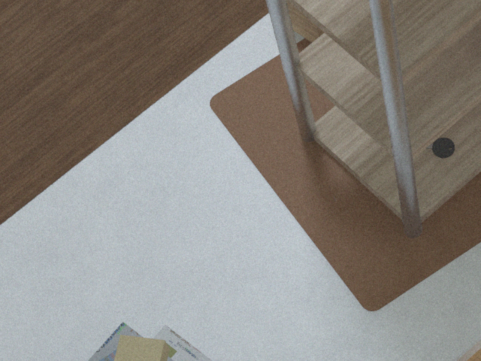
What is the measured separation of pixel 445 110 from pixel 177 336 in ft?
1.28

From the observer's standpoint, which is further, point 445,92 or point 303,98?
point 303,98

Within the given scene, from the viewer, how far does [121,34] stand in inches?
85.02

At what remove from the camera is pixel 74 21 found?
206.9cm

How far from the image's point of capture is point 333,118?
181.4cm

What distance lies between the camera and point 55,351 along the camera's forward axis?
174.4 centimetres

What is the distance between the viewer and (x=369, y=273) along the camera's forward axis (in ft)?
5.66

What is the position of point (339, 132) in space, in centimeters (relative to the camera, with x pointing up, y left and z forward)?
(5.7, -11.8, 180.3)

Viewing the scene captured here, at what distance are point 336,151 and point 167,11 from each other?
507mm

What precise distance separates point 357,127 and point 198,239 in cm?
23.1

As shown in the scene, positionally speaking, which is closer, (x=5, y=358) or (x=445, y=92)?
(x=445, y=92)

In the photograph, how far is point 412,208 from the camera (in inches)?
65.91

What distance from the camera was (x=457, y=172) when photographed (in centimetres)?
175.2

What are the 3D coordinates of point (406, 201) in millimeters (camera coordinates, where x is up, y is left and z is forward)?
(-23, -181, 1658)

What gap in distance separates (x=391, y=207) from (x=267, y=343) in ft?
0.70

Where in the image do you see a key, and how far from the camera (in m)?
[443,147], 1.767 m

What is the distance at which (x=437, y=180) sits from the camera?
1.75 metres
